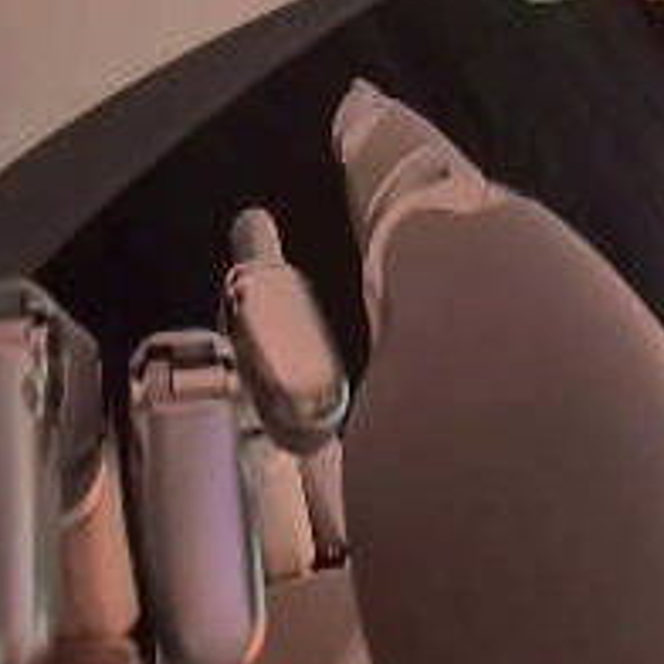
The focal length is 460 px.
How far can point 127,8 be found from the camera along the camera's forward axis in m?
0.178

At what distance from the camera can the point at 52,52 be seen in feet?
0.518

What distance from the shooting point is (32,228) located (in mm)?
242

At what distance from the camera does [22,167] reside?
0.655 ft

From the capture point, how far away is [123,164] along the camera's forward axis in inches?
11.20

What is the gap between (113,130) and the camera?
246 millimetres

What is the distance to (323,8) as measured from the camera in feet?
1.251

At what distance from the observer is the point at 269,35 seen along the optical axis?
334mm

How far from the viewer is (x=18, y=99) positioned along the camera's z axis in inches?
6.27
